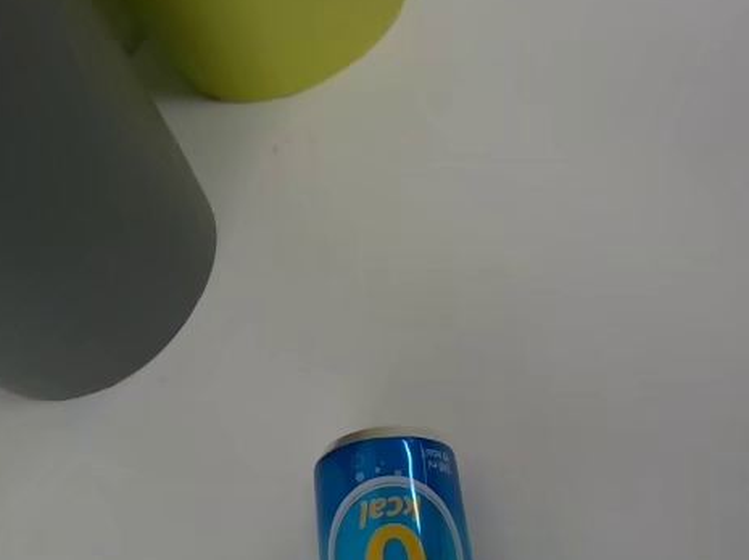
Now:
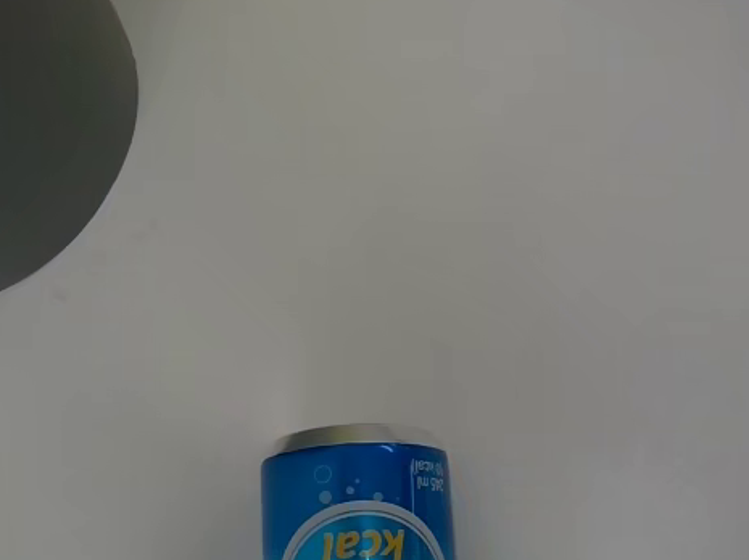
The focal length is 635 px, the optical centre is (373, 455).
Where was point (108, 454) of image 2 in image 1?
[198, 492]
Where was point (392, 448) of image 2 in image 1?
[408, 440]
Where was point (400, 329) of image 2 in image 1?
[417, 376]
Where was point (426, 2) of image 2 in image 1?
[421, 152]
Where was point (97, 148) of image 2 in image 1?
[189, 275]
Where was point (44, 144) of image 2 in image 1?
[154, 272]
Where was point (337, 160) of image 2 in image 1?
[363, 264]
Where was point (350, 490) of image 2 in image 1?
[377, 469]
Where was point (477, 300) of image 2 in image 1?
[474, 349]
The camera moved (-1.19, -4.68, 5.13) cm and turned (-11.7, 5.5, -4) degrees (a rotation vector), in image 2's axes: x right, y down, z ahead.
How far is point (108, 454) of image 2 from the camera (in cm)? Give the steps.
Same point in image 1: (198, 492)
Lens distortion: small
Corrected for the turn = (198, 492) rotated by (11.7, -5.5, 4) degrees = (130, 346)
Parallax in y = 346 - 454 = -108 px
Pixels from centre = 346 - 455 = -109 px
Depth = (focal length · move down - pixels from centre · move ahead) / parallax = (635 · (-4.68) - (-109) · 5.13) / (-108) = (-2971.8 - (-559.17)) / (-108) = -2412.63 / (-108) = 22.3 cm
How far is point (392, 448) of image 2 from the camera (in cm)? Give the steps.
Same point in image 1: (408, 440)
Lens distortion: small
Corrected for the turn = (408, 440) rotated by (11.7, -5.5, 4) degrees = (353, 308)
Parallax in y = 308 - 448 = -140 px
Pixels from centre = 308 - 455 = -147 px
Depth = (focal length · move down - pixels from centre · move ahead) / parallax = (635 · (-4.68) - (-147) · 5.13) / (-140) = (-2971.8 - (-754.11)) / (-140) = -2217.69 / (-140) = 15.8 cm
